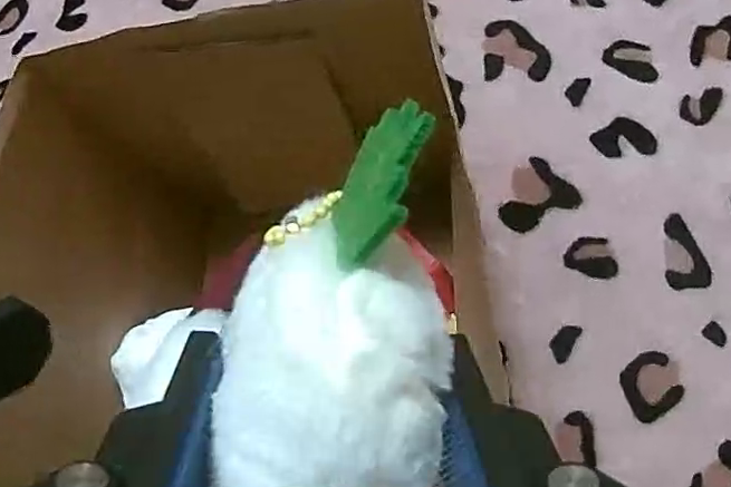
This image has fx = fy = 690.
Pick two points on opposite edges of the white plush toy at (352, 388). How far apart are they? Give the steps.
True span: about 3.3 cm
Edge pixels: (224, 372), (438, 400)
Span in pixels = sqrt((438 - 224)^2 + (400 - 372)^2) = 216 px
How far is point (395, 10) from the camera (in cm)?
20.4
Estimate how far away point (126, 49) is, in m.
0.22
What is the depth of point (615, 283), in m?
0.29
